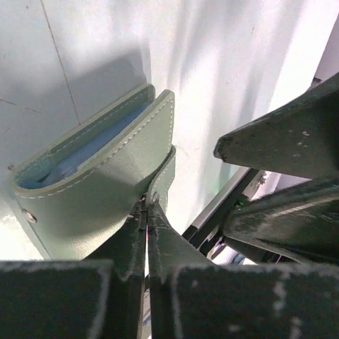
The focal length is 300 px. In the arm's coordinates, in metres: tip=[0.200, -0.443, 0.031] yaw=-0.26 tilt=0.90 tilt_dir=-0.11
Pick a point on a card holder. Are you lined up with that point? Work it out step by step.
Card holder: at (90, 194)
Spot straight below the gripper: (115, 188)
Error right in the picture ≈ -0.027 m
Error up in the picture ≈ 0.029 m
Picture right, in the arm's axes = (cos(yaw), sin(yaw)) = (cos(-0.26), sin(-0.26)) = (0.966, -0.257)
Picture up, in the arm's axes = (-sin(yaw), cos(yaw)) = (0.257, 0.966)
Move = error right × picture right + error up × picture up = -0.027 × (0.966, -0.257) + 0.029 × (0.257, 0.966) = (-0.019, 0.035) m
Goal = tip + move = (0.200, -0.443) + (-0.019, 0.035) = (0.181, -0.408) m
Length of the move = √((-0.019)² + 0.035²) = 0.040 m
Lined up (within 0.02 m)? 0.040 ≥ 0.02, so no
